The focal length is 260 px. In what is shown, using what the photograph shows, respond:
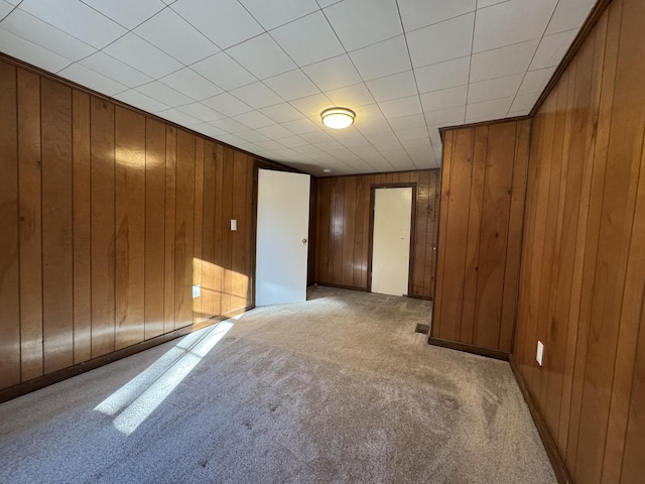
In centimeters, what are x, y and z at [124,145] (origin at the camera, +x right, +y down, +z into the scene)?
(-169, -82, 217)

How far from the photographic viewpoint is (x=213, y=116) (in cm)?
236

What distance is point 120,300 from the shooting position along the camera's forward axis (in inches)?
86.2

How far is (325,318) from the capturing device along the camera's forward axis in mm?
3342

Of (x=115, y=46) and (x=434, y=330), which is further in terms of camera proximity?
(x=434, y=330)

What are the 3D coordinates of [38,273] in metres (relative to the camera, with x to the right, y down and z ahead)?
(-1.92, 0.22, 1.73)

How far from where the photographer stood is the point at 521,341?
2.03m

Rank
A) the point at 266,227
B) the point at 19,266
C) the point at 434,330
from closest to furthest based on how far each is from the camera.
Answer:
the point at 19,266
the point at 434,330
the point at 266,227

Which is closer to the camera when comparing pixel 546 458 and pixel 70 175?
pixel 546 458

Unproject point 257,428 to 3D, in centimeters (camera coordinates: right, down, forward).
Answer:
(-37, 107, 147)

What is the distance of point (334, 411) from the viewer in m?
1.61

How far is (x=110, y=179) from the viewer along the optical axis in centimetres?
210

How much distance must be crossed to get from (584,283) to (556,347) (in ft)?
1.45

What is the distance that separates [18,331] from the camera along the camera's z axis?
5.44ft

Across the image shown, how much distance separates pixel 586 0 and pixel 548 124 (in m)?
0.83

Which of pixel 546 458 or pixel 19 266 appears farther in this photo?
pixel 19 266

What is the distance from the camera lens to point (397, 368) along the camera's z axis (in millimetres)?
2143

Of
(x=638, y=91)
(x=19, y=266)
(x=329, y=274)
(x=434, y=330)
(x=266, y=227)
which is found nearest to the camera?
(x=638, y=91)

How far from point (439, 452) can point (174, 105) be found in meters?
3.04

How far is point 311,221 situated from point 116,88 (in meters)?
3.52

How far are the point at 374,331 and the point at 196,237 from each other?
2268 millimetres

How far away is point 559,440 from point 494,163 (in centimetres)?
205

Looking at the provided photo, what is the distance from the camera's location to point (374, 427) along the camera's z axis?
58.8 inches
